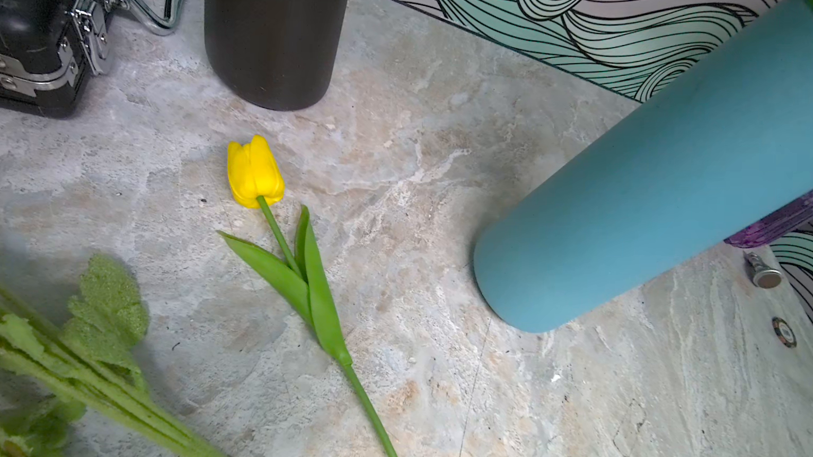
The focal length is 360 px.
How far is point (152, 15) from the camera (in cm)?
27.7
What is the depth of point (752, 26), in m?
0.16
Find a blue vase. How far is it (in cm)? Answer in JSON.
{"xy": [779, 111], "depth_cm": 14.8}
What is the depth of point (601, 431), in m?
0.30
